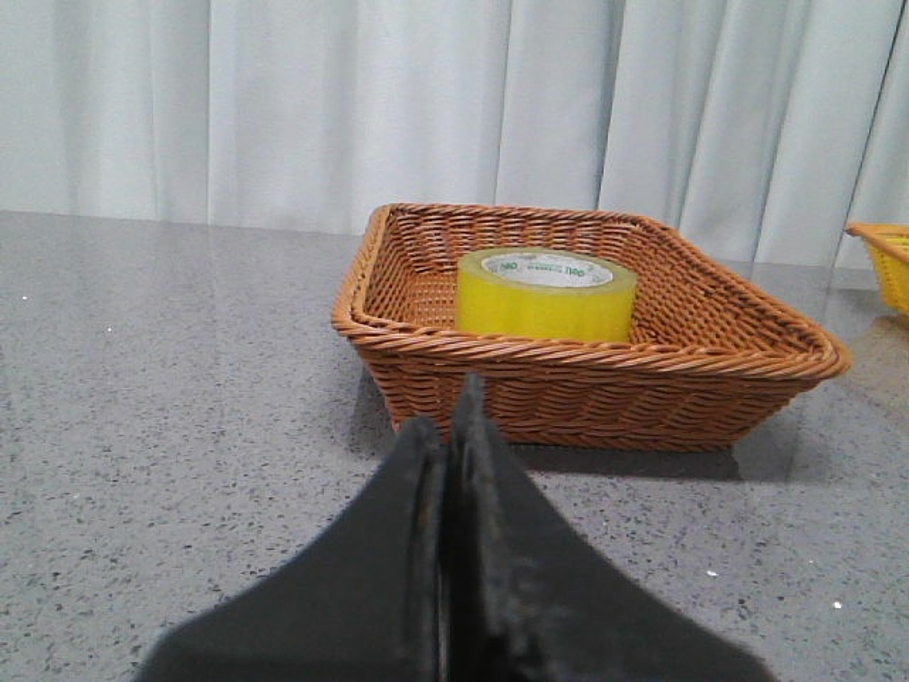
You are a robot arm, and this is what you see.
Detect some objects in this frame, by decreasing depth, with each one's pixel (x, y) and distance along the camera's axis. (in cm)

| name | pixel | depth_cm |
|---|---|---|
| white curtain | [756, 130] | 77.0 |
| yellow tape roll | [523, 291] | 38.9 |
| brown wicker basket | [710, 355] | 30.3 |

